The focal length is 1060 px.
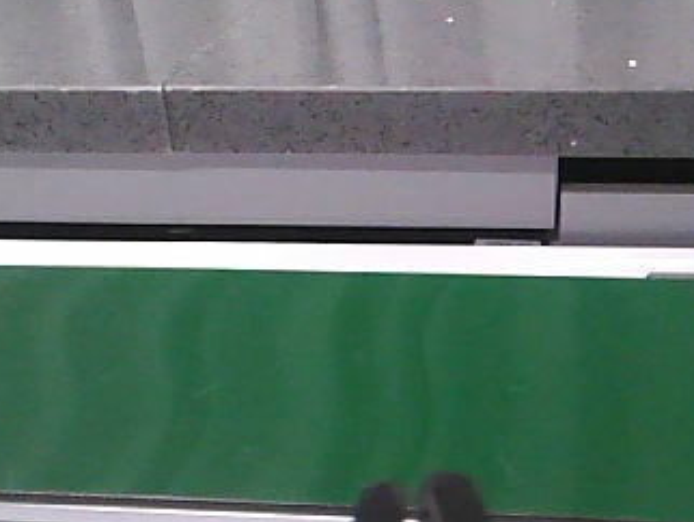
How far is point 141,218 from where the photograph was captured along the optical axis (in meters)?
0.65

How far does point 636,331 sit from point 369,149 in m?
0.25

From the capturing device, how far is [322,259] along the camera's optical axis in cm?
61.5

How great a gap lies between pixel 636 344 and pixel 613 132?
0.732ft

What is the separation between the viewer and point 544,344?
0.38 meters

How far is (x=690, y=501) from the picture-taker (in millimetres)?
295

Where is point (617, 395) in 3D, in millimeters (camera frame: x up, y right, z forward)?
(-45, 89, 346)

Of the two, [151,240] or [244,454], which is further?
[151,240]

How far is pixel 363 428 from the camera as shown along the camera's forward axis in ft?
1.11

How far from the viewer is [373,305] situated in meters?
0.41

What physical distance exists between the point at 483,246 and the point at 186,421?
0.31m

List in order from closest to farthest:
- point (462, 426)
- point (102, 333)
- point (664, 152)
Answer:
point (462, 426)
point (102, 333)
point (664, 152)

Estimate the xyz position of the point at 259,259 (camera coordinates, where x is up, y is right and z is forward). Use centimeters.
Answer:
(0.1, -5.0, 61.8)

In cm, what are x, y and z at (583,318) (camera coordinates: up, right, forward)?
(-2.1, 8.8, 39.3)

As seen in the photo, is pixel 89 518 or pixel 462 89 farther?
pixel 462 89

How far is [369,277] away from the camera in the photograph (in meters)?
0.43

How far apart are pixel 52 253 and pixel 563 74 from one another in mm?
310

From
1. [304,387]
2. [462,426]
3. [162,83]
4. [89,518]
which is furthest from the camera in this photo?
[162,83]

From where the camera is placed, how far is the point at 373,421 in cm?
34.1

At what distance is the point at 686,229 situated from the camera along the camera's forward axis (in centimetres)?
60.5

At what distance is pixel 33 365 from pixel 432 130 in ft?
0.91

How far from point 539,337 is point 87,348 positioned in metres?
0.17

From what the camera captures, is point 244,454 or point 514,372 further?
point 514,372
